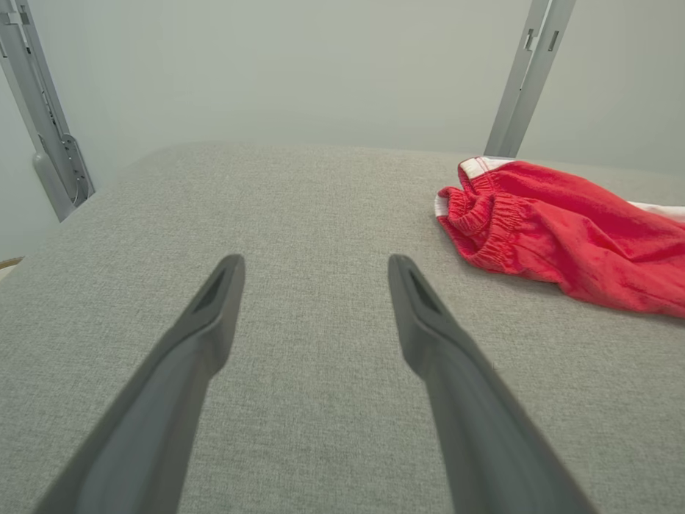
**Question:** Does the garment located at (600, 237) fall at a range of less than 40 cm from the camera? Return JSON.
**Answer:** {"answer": true}

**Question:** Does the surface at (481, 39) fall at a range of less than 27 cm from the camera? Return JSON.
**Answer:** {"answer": false}

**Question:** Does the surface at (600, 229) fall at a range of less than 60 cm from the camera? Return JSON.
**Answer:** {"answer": true}

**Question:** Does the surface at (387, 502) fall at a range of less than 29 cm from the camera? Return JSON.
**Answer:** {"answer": true}

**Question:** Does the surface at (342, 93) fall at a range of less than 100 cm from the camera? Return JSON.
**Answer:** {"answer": true}

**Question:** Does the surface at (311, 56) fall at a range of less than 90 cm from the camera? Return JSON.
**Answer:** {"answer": true}

